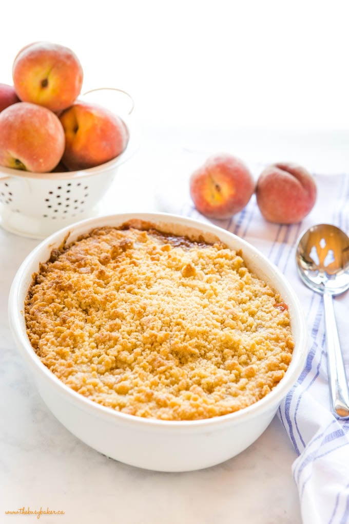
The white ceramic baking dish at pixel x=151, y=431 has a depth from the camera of 60.5 centimeters.
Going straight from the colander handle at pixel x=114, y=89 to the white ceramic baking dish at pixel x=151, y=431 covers 47.2 centimeters.
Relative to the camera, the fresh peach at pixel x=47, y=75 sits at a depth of 83.9 centimeters.
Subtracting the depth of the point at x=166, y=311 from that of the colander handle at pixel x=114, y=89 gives 21.8 centimeters.
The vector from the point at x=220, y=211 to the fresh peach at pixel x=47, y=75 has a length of 25.7 centimeters.
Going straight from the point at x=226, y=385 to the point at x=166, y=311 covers 9.5 centimeters.
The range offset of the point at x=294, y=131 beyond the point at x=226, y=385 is 54.4 centimeters.
